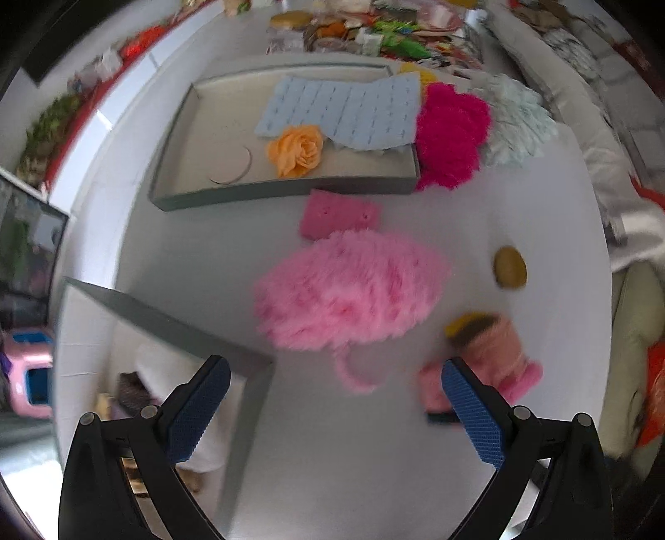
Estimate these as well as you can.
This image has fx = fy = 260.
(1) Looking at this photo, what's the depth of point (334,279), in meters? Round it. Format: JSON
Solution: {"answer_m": 0.17}
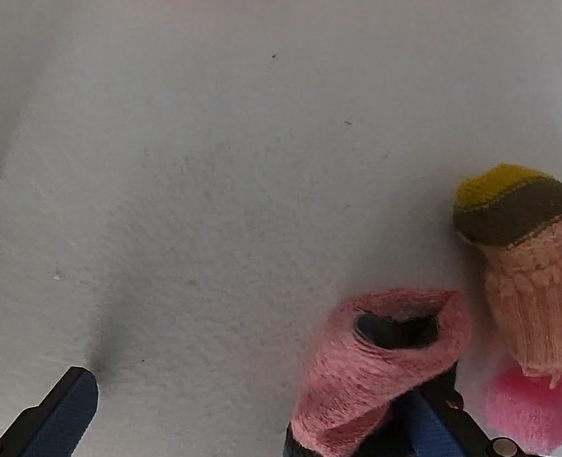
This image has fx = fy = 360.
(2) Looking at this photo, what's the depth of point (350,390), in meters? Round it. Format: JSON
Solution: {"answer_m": 0.08}
